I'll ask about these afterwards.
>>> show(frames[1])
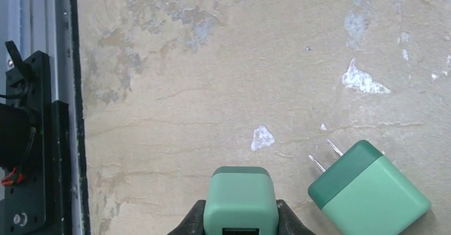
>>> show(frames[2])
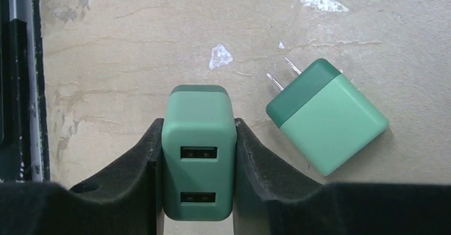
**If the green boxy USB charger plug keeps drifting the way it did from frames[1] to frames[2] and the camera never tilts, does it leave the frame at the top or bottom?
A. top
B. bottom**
A. top

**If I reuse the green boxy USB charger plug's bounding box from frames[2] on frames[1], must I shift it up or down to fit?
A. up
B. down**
B. down

